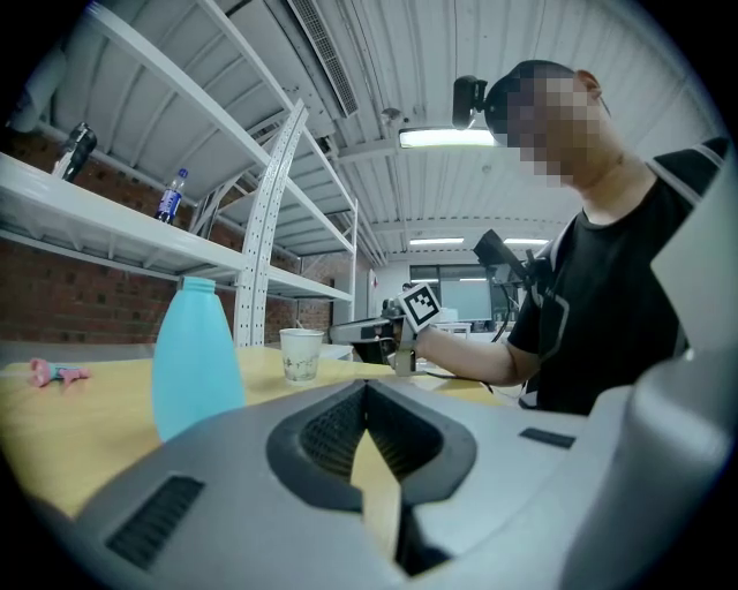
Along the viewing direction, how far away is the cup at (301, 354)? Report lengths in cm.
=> 25.3
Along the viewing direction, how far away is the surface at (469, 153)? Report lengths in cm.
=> 164.8
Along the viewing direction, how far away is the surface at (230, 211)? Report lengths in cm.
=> 80.1
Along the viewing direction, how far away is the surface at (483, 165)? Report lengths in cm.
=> 177.6
